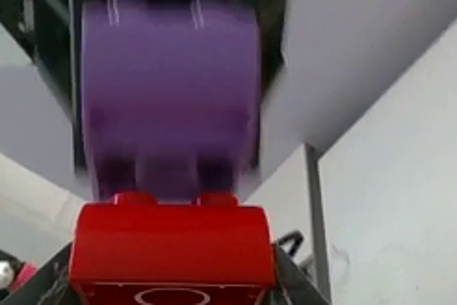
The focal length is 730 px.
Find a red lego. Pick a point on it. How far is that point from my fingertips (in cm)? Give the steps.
Where the fingertips would meet: pixel (176, 258), depth ~ 14.9 cm
Red lego: pixel (173, 281), depth ~ 11.8 cm
Ahead = object depth - fingertip depth = 11.8 - 14.9 = -3.1 cm
Right of the fingertips ~ 0.1 cm
Down from the fingertips ~ 0.0 cm
Straight-line distance = sqrt(ahead**2 + right**2 + down**2) = sqrt((-3.1)**2 + 0.1**2 + 0.0**2) = 3.1 cm
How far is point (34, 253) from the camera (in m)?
0.54
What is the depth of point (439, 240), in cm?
53.8
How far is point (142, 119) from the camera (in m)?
0.13
